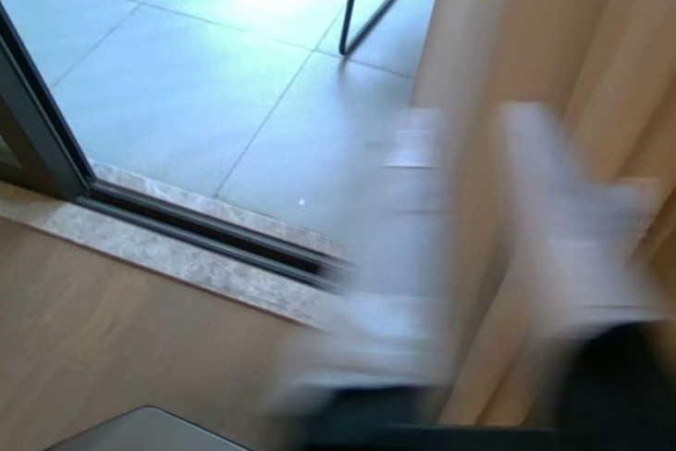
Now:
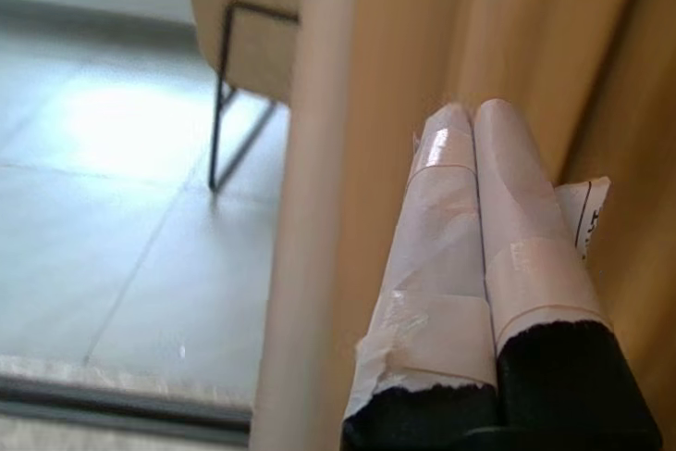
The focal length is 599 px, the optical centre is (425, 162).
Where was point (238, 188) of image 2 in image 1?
[367, 56]
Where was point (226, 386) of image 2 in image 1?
[337, 241]
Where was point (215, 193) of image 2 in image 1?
[344, 58]
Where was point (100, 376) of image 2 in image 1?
[228, 211]
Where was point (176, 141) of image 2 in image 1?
[311, 3]
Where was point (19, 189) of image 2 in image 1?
[169, 32]
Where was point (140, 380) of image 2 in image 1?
[262, 220]
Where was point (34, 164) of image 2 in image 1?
[182, 10]
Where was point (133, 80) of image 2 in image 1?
out of view
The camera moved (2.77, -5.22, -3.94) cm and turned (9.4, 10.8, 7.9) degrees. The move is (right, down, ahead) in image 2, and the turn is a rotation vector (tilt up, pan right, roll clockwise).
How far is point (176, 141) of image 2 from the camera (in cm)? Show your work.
Match in image 1: (311, 3)
Lens distortion: small
Without the rotation = (311, 3) rotated by (-9.4, -10.8, -7.9) degrees = (178, 124)
Parallax in y = 124 - 141 = -17 px
Pixels from centre = 124 - 162 = -38 px
Depth = (focal length × move down - pixels from centre × move ahead) / parallax = (599 × (-5.22) - (-38) × (-3.94)) / (-17) = (-3126.78 - 149.72) / (-17) = -3276.5 / (-17) = 192.7 cm
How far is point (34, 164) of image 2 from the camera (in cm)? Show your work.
Match in image 1: (182, 10)
Lens distortion: small
Without the rotation = (182, 10) rotated by (-9.4, -10.8, -7.9) degrees = (32, 146)
Parallax in y = 146 - 164 = -18 px
Pixels from centre = 146 - 162 = -16 px
Depth = (focal length × move down - pixels from centre × move ahead) / parallax = (599 × (-5.22) - (-16) × (-3.94)) / (-18) = (-3126.78 - 63.04) / (-18) = -3189.82 / (-18) = 177.2 cm
